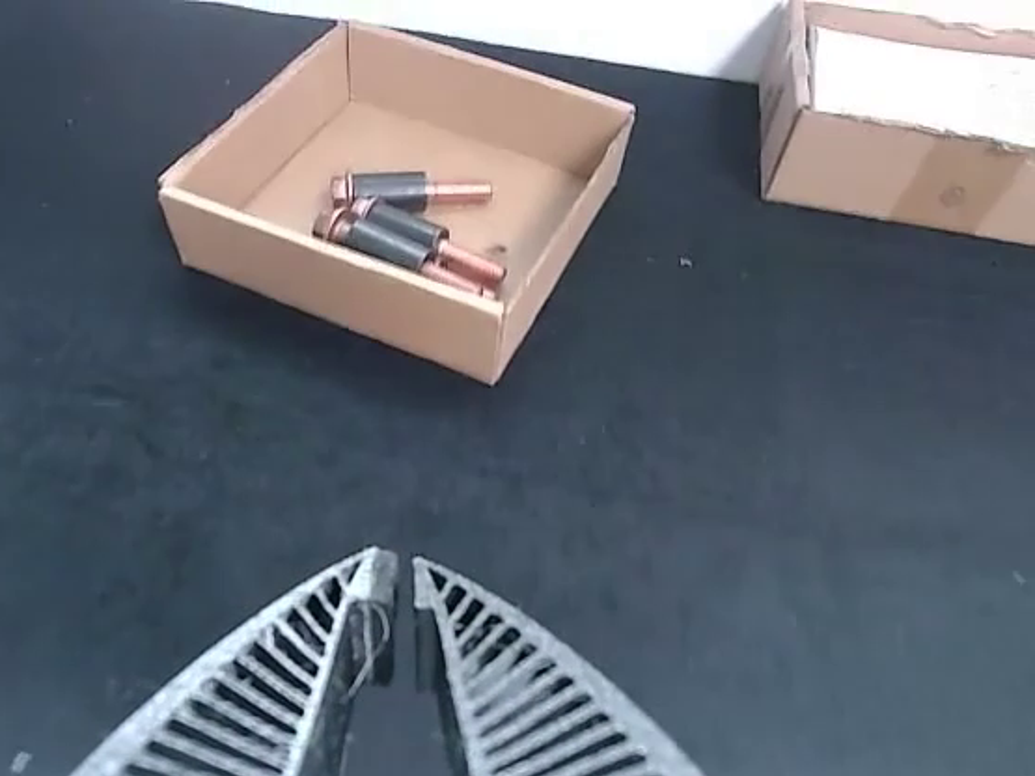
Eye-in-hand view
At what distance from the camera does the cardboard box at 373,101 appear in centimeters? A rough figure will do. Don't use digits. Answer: Forty-four centimetres.
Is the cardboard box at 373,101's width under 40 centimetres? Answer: Yes.
